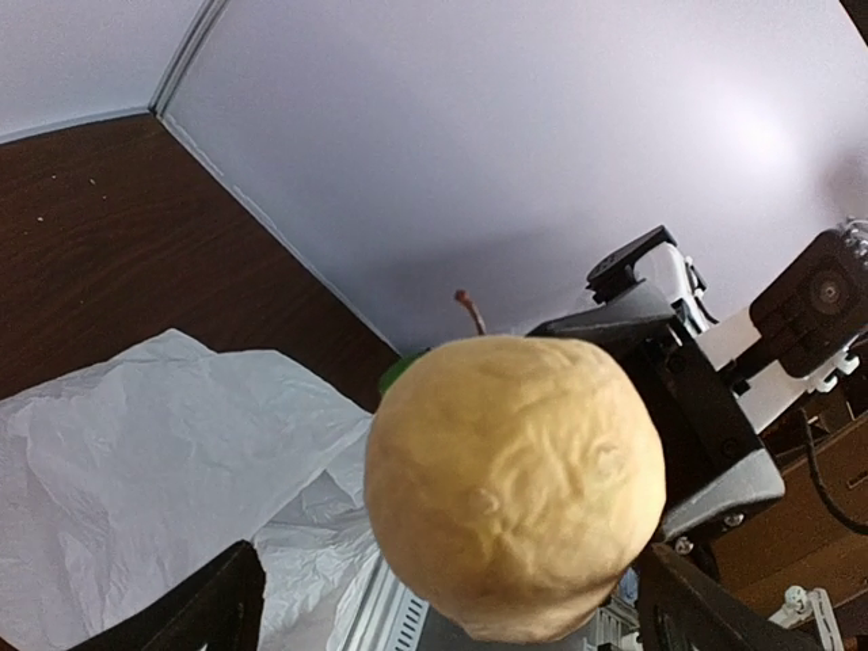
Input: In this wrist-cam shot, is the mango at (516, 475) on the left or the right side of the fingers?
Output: Right, no doubt.
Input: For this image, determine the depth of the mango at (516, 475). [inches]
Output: Its depth is about 3.0 inches.
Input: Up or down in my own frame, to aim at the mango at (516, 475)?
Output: Should be up.
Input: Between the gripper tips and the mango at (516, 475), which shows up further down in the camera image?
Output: In the camera image, the gripper tips appear further down.
